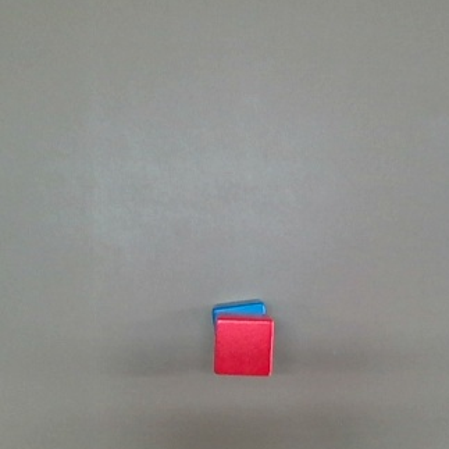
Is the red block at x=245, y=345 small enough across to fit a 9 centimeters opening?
Yes
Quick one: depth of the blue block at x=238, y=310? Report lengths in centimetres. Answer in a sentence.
The picture puts the blue block at x=238, y=310 at a depth of 49.8 centimeters.
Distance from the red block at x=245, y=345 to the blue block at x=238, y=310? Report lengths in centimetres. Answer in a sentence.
The straight-line distance between the blue block at x=238, y=310 and the red block at x=245, y=345 is 5.1 centimeters.
